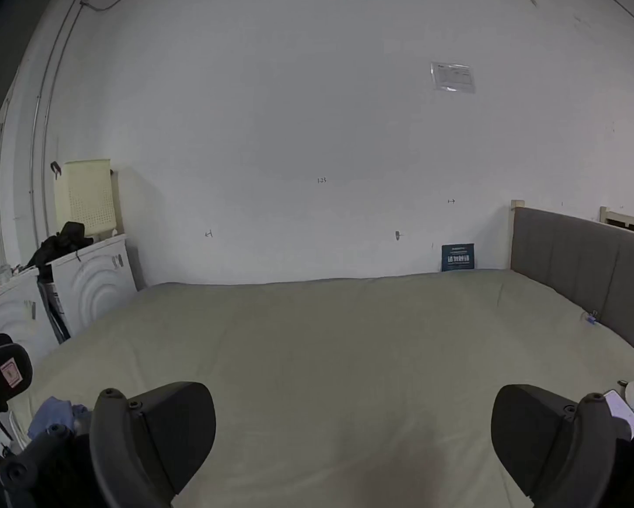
What's the spatial distance between the spot at x=242, y=353 and the spot at x=305, y=96, in centimeters? Round it.
Answer:
It's about 108 cm.
camera to the spot at x=305, y=96 longer than camera to the spot at x=271, y=281?
Answer:
Nope.
Is the spot at x=485, y=104 farther from the camera than the spot at x=242, y=353?
Answer:
Yep.
